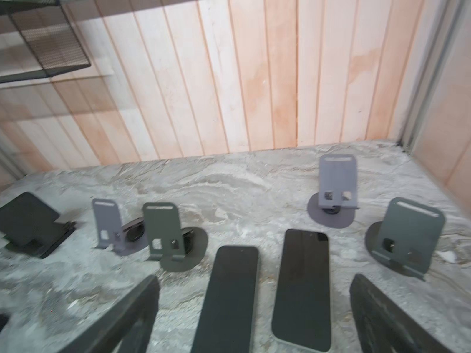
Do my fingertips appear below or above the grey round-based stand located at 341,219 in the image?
below
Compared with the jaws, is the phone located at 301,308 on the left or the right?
right
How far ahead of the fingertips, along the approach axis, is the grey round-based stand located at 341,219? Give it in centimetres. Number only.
21.3
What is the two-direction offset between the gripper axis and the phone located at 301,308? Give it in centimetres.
6.3 to the right, then 16.7 down
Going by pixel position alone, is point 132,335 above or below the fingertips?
below
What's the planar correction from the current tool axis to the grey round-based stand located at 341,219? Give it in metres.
0.157 to the right, then 0.139 down
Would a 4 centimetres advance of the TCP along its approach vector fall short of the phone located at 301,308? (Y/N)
Y
